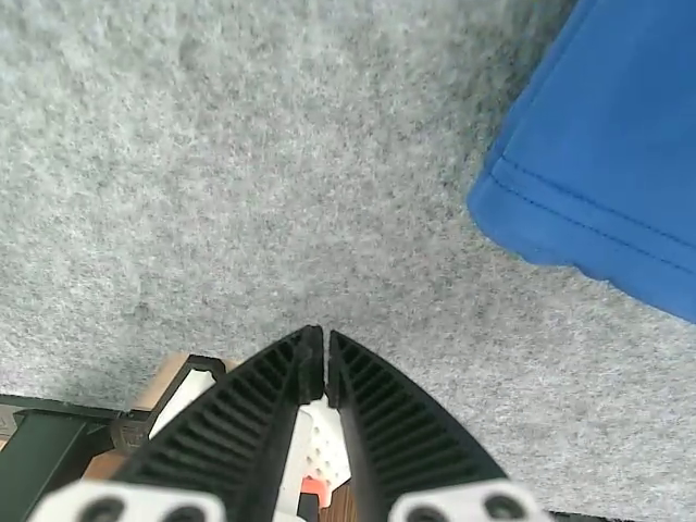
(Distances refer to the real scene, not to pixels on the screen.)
distance from the spot at (571, 423) to the spot at (581, 253):
0.132 meters
the spot at (64, 160) depth from viewpoint:
0.188 meters
front-most of the spot at (273, 393), the spot at (327, 197):
the spot at (273, 393)
the spot at (571, 423) depth value:
0.244 meters
spatial distance the spot at (273, 393) to the spot at (471, 369):
0.144 meters
further back: the spot at (471, 369) or the spot at (581, 253):
the spot at (471, 369)
the spot at (7, 474) depth estimate:
0.247 meters
